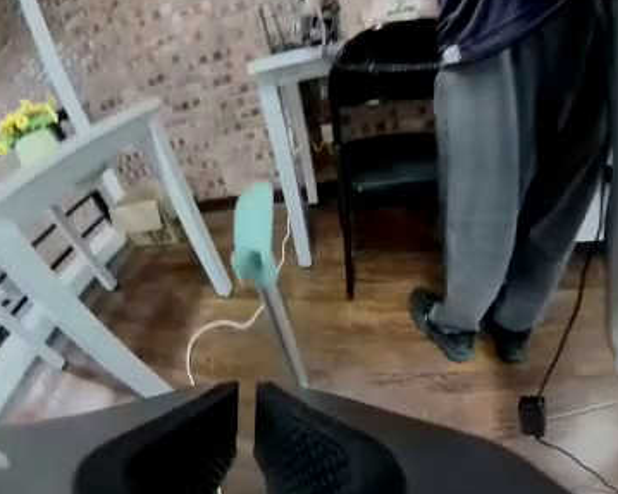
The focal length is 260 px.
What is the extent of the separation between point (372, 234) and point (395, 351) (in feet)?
1.767

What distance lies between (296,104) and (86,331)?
112.7 centimetres

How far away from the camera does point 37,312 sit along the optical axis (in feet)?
2.891

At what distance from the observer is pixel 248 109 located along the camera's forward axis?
114.9cm

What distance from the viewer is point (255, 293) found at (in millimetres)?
976

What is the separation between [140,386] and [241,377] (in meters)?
0.312

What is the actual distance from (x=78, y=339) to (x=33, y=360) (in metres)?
1.050

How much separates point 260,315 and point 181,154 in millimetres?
1041

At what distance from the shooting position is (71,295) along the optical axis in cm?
33.5

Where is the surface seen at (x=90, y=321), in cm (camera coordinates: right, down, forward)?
(-40.8, 14.1, 36.9)

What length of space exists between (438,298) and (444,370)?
0.700 feet

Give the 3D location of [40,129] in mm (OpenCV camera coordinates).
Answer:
(-741, -358, 459)

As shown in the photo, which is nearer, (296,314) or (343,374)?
(343,374)

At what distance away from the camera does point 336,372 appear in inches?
27.52

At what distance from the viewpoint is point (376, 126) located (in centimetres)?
116.3

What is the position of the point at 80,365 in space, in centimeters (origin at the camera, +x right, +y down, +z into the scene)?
(-92.9, 50.2, 74.7)

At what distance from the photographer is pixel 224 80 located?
1.054m

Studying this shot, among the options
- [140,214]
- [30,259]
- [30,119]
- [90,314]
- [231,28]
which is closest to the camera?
[30,259]

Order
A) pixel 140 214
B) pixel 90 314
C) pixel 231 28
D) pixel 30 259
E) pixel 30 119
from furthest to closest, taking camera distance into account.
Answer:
pixel 140 214 > pixel 231 28 > pixel 30 119 > pixel 90 314 > pixel 30 259

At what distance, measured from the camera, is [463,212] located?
0.457m

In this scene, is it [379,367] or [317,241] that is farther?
[317,241]

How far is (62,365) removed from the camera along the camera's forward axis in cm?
73.1

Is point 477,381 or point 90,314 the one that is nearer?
point 90,314
